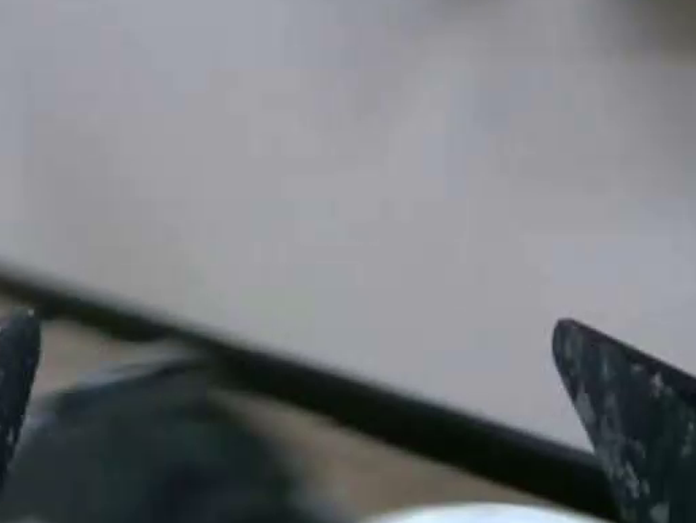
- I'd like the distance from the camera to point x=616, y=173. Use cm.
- roughly 50.4 centimeters
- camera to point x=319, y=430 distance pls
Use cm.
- roughly 70.7 centimeters
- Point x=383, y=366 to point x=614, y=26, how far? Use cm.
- roughly 34.6 centimeters
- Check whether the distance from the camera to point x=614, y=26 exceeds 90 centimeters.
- no
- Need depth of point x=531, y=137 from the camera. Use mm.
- roughly 522 millimeters
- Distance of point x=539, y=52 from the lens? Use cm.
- roughly 49.2 centimeters
